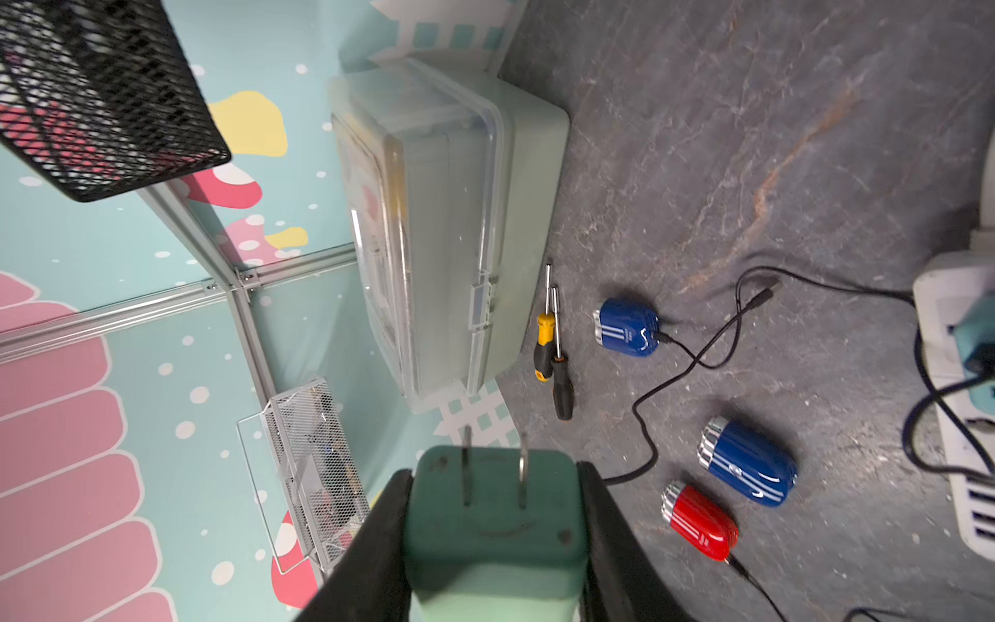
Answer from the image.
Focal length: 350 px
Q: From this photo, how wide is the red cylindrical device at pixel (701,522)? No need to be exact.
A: Approximately 2 inches.
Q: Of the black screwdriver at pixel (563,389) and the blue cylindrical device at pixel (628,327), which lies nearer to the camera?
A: The blue cylindrical device.
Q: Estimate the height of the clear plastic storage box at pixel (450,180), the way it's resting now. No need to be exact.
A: Approximately 9 inches.
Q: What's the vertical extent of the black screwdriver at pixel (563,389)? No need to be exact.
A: Approximately 1 inch.
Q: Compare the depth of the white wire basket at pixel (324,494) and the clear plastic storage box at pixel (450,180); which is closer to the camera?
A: The clear plastic storage box.
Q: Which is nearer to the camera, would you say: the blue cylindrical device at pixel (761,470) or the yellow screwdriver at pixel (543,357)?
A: The blue cylindrical device.
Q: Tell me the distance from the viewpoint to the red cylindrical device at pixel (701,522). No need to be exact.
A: Approximately 14 inches.
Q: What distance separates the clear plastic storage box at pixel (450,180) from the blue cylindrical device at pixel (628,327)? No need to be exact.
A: Approximately 9 inches.
